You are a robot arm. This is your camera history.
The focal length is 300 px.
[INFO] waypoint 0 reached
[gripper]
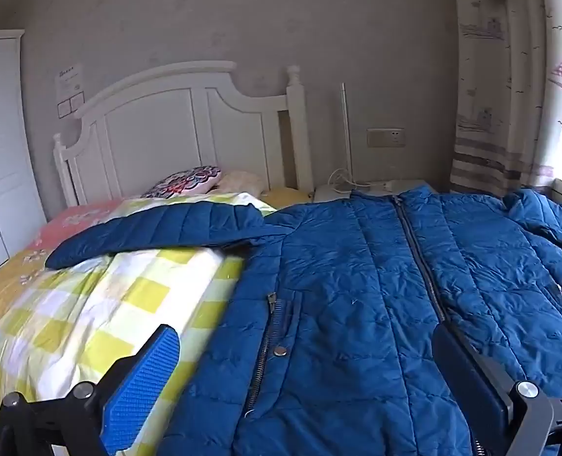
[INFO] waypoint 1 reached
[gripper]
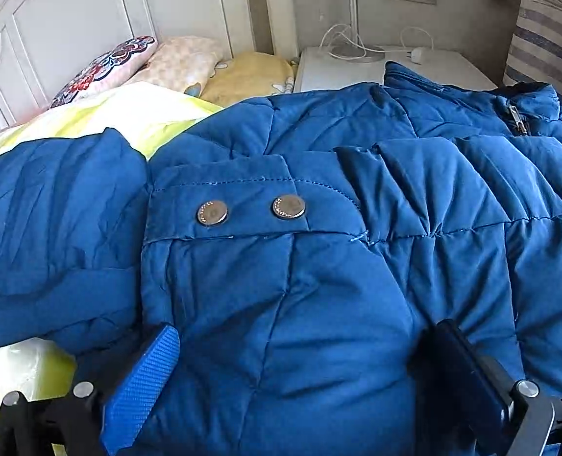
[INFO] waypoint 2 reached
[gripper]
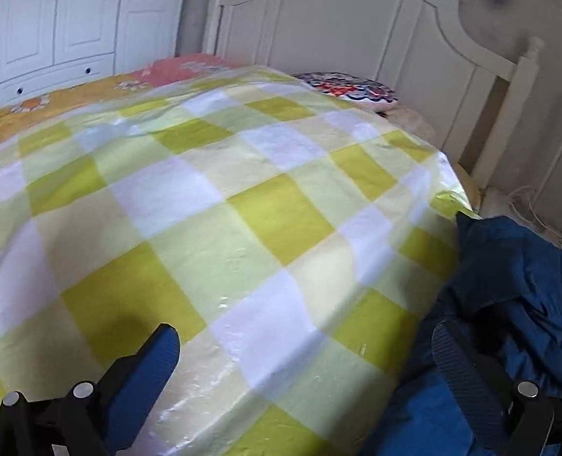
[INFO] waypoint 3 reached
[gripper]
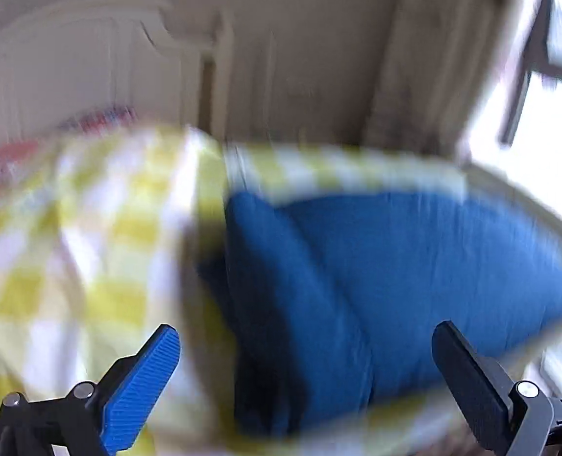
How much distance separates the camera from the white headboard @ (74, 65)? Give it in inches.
I'd say 39 inches.
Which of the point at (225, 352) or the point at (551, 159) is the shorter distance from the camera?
It's the point at (225, 352).
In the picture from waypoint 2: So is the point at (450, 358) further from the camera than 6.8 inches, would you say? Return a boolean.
false
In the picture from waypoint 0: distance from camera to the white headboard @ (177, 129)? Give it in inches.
Roughly 54 inches from the viewpoint.
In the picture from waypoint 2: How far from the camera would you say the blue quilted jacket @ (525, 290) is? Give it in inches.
Approximately 6 inches.
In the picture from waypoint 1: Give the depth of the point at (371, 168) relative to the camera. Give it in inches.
The point at (371, 168) sits about 5 inches away.
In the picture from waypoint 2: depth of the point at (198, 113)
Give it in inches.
Around 12 inches.
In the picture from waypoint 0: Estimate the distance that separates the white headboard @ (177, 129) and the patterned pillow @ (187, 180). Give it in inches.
It comes to 16 inches.
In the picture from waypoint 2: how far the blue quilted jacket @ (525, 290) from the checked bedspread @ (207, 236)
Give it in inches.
9 inches or so.
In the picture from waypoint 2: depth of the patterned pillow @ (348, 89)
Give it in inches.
The camera is 30 inches from the patterned pillow @ (348, 89).
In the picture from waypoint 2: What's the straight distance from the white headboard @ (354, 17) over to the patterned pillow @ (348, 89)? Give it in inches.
About 18 inches.
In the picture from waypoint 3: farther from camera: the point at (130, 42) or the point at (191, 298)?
The point at (130, 42) is the more distant one.
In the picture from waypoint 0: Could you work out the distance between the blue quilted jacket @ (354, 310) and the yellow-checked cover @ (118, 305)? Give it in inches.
It's about 12 inches.
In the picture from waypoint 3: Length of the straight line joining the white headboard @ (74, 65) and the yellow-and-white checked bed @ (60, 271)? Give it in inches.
About 50 inches, straight-line.
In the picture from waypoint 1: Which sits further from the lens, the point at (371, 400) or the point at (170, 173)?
The more distant is the point at (170, 173).
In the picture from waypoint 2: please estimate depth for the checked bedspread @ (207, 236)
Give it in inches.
The camera is 7 inches from the checked bedspread @ (207, 236).
